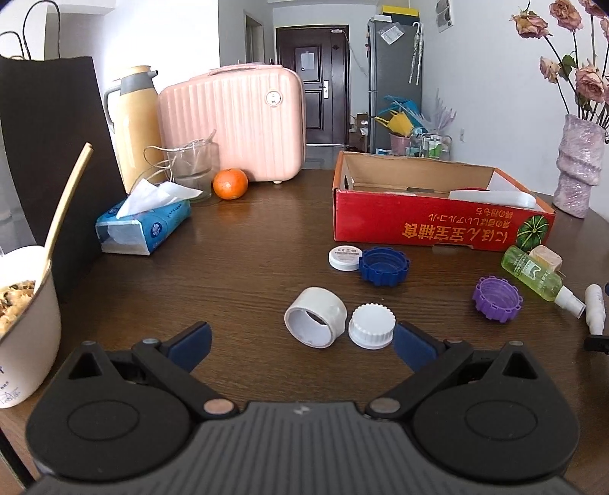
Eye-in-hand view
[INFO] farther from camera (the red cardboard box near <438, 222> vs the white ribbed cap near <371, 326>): The red cardboard box.
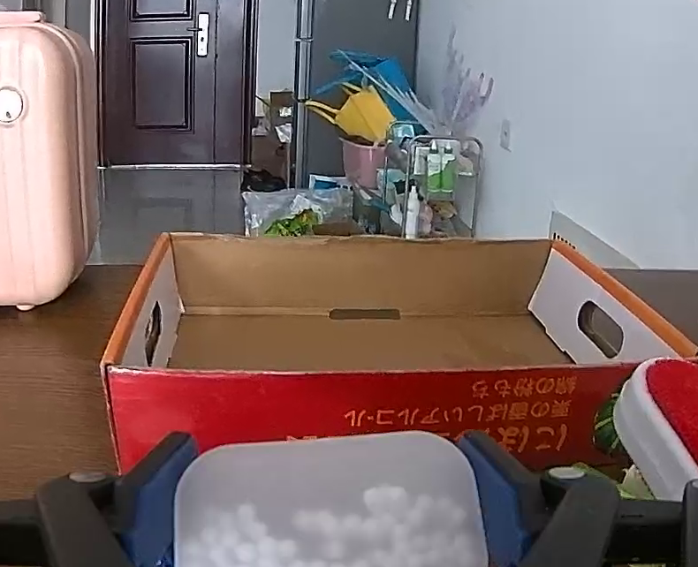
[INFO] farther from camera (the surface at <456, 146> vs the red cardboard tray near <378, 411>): The surface at <456, 146>.
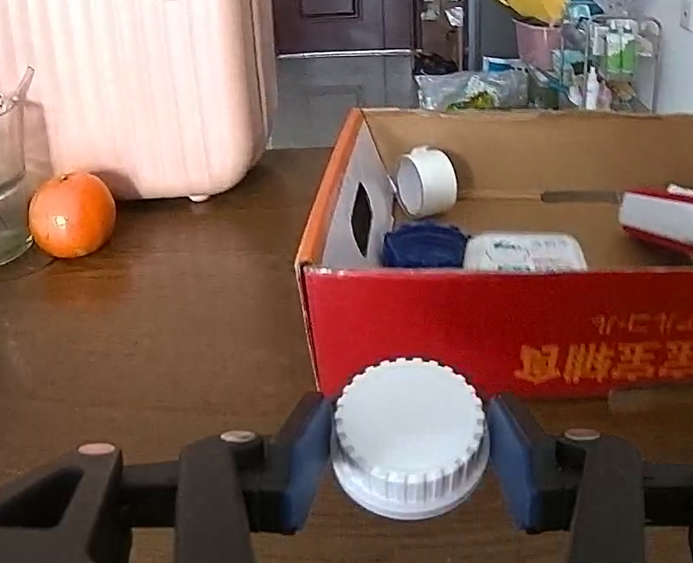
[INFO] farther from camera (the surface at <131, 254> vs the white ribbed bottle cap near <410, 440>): The surface at <131, 254>.
